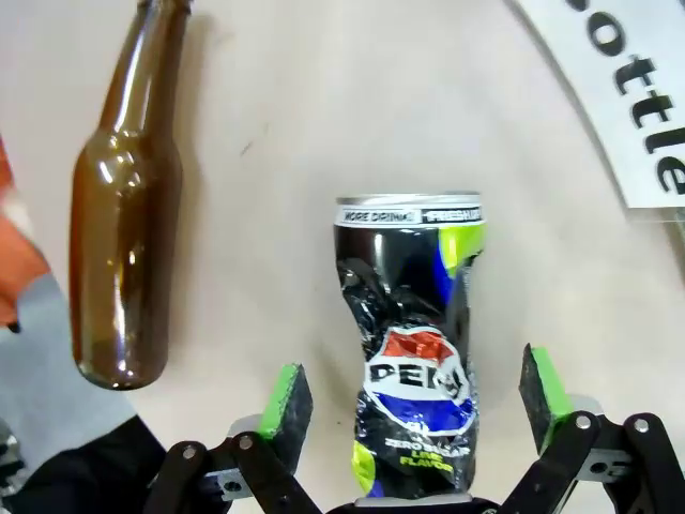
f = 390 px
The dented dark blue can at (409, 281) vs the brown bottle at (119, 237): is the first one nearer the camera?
yes
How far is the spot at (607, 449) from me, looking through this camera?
7.8 centimeters
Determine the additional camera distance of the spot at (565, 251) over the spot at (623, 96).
4.7 centimeters
